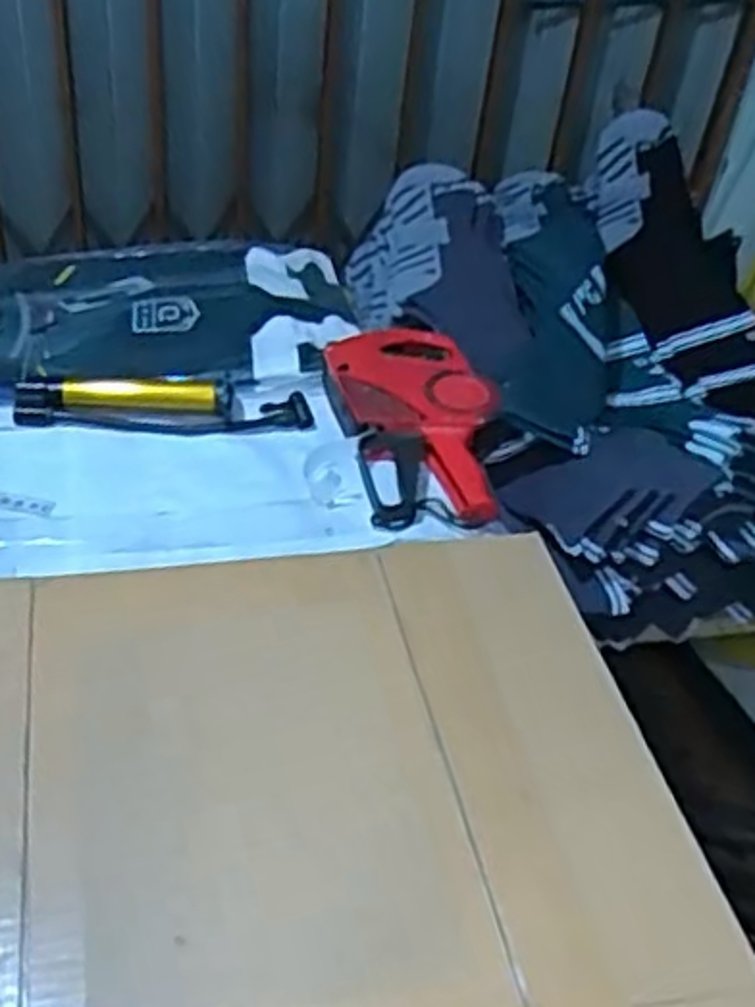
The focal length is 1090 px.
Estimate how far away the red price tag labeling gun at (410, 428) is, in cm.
90.7
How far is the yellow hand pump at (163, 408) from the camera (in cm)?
94.2
